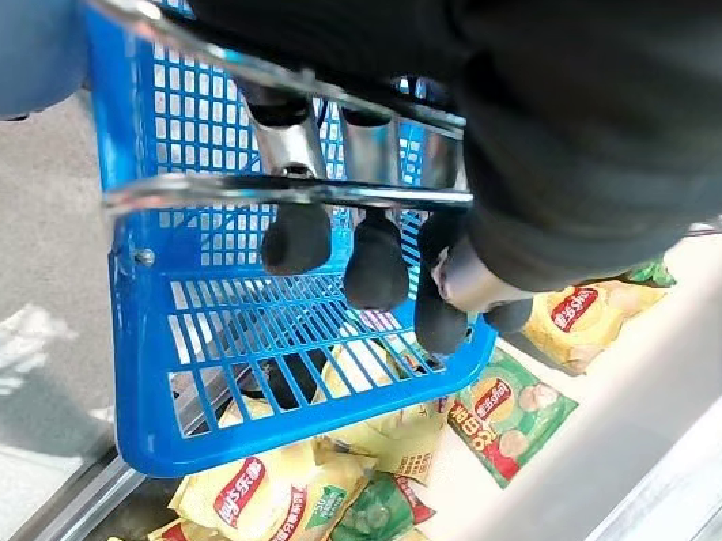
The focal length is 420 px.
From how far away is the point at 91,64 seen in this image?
6.50 inches

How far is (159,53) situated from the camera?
0.839 feet

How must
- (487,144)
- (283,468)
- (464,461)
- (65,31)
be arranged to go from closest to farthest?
(487,144), (65,31), (283,468), (464,461)

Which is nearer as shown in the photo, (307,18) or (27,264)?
(307,18)

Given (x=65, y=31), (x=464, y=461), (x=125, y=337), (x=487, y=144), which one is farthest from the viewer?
(x=464, y=461)

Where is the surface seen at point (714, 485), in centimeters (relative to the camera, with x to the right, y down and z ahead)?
(19.9, 12.1, 22.1)

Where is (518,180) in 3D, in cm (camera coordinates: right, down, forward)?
(2.4, -1.3, 6.5)

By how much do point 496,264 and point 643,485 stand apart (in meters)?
0.232

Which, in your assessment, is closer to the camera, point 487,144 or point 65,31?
point 487,144

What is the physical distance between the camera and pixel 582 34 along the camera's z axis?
0.152ft

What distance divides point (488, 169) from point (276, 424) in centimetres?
21.0

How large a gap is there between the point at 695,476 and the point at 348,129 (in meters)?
0.266

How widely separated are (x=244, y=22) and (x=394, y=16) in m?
0.028

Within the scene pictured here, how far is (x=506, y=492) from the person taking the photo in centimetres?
52.0

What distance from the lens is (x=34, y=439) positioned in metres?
0.645

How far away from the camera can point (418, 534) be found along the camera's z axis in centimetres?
53.4

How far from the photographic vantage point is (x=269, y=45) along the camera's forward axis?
8.2 cm

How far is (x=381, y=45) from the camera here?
0.072m

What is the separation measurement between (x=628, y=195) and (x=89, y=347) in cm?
73.5

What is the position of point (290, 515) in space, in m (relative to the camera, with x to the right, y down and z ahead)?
(-0.084, 0.292, 0.485)

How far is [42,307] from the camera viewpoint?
23.57 inches

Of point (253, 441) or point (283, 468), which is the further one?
point (283, 468)

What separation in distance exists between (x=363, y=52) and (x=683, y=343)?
23.29 inches
